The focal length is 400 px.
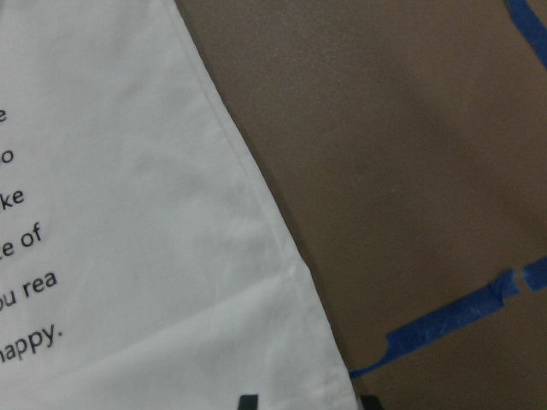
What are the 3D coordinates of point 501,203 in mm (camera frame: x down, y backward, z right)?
(0, -160, 92)

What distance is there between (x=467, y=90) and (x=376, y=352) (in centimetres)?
11.6

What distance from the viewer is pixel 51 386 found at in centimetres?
17.2

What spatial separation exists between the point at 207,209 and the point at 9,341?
109 mm

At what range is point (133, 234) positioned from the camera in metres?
0.18

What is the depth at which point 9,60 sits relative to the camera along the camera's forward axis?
20.5cm

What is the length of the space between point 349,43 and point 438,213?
8.6 cm

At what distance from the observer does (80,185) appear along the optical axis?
0.613 feet

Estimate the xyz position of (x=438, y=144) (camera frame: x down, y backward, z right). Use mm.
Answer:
(-25, -167, 69)

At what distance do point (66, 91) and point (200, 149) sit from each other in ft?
0.26

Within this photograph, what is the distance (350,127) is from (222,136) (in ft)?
0.19

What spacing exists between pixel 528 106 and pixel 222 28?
0.14 m

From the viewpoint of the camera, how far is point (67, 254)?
182 millimetres

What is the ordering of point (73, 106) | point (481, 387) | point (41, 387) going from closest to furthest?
point (481, 387) → point (41, 387) → point (73, 106)

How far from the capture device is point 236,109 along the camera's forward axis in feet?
0.60

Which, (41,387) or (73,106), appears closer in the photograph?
(41,387)

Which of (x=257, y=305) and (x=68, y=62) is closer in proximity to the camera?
(x=257, y=305)

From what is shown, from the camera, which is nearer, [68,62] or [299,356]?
[299,356]

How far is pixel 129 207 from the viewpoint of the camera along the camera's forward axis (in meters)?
0.18

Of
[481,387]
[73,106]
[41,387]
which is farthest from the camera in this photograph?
[73,106]

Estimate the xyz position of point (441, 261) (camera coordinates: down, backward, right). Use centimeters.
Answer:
(2.3, -15.9, 6.7)

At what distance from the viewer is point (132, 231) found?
0.18 m

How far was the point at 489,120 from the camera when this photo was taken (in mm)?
166
